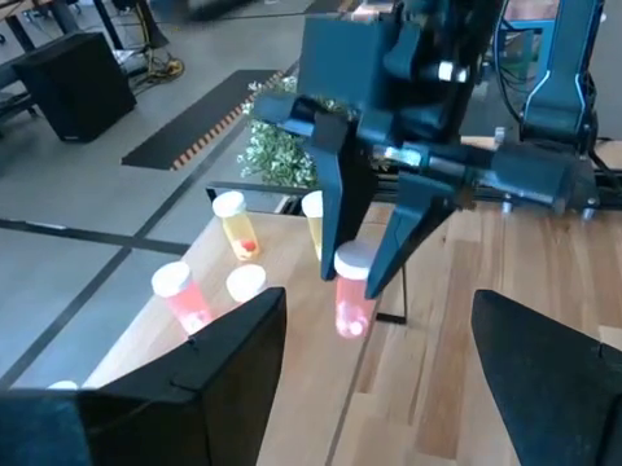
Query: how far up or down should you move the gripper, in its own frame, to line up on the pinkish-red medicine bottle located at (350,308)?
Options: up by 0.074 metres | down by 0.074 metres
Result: down by 0.074 metres
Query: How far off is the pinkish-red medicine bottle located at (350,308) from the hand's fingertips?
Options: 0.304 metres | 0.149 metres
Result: 0.149 metres
